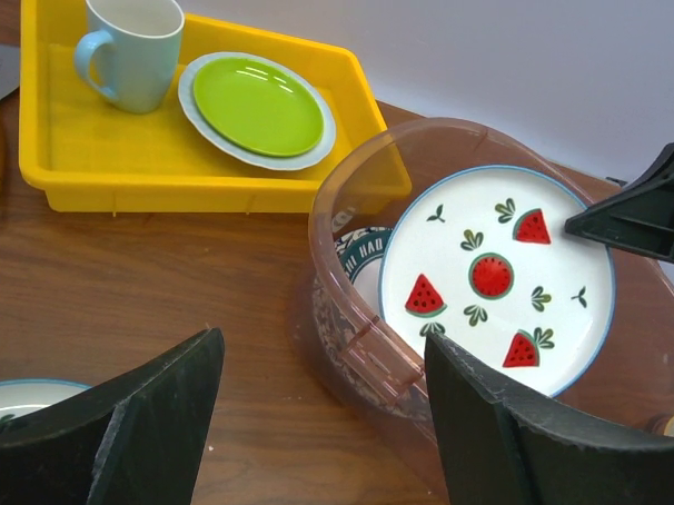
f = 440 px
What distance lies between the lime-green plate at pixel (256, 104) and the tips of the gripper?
Approximately 0.419 m.
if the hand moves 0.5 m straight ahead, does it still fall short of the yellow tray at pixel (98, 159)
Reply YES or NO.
NO.
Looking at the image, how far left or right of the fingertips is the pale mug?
Left: 0.179 m.
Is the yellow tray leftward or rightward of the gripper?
Left.
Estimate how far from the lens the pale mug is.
Approximately 0.379 m.
